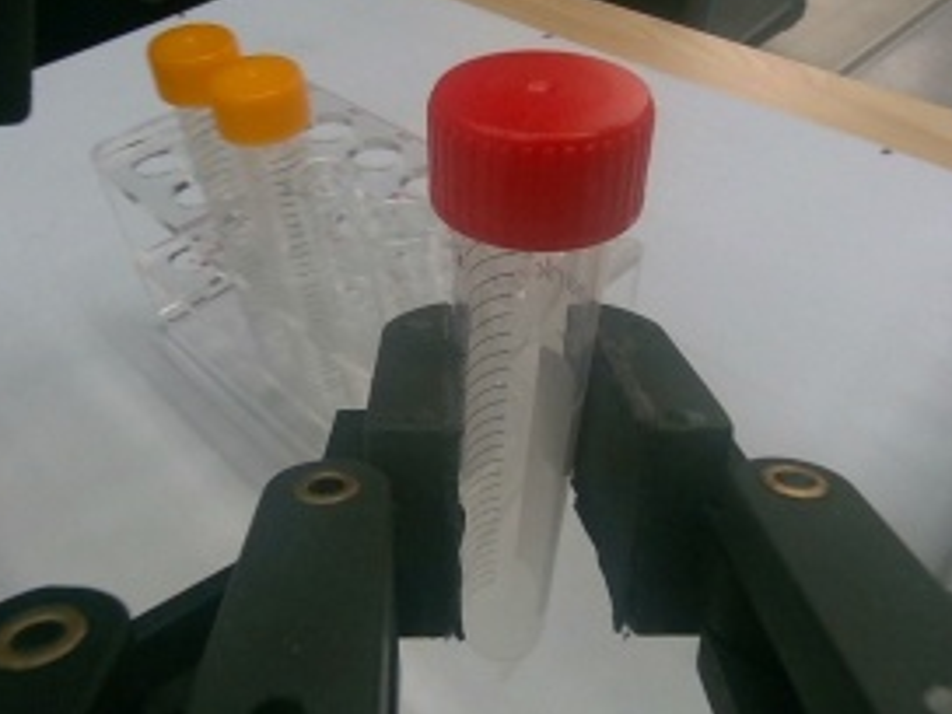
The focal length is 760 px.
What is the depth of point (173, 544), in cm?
22.5
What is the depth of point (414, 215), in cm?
21.4
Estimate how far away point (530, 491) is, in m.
0.095
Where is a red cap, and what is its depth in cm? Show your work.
Pixel: (540, 113)
Endpoints: (432, 152), (649, 152)
Apparent span = 649 - 432 = 217 px
Physical span: about 1.9 cm
Distance from the camera = focal length * physical span / apparent span = 760 * 1.9 / 217 = 6.7 cm
